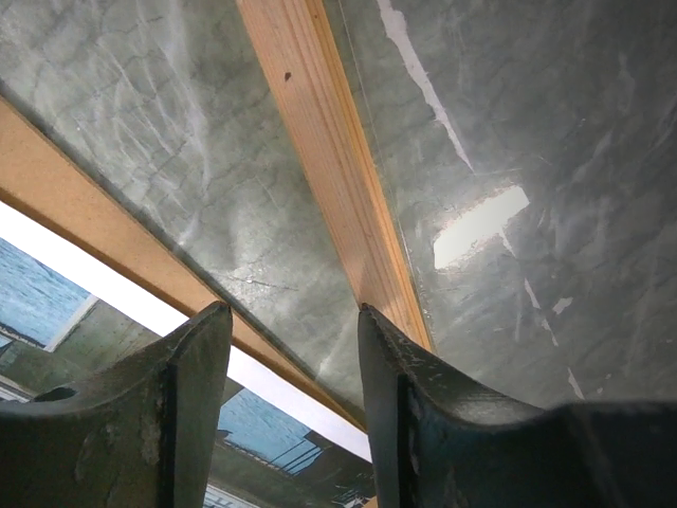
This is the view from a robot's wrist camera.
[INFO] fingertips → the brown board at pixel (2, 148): 9.9 centimetres
